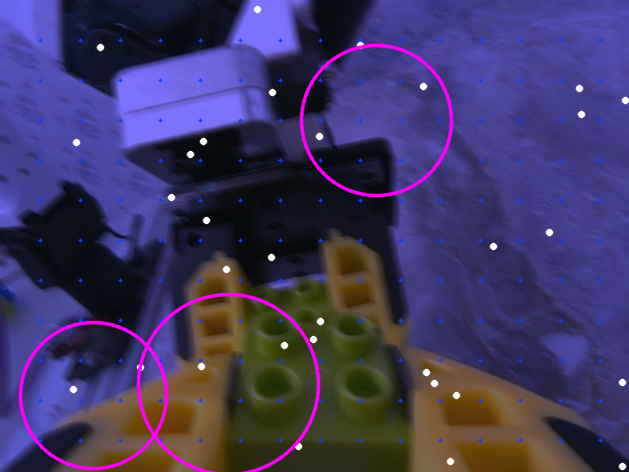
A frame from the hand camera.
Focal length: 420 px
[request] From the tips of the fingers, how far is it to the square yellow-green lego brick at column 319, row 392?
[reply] 0.7 inches
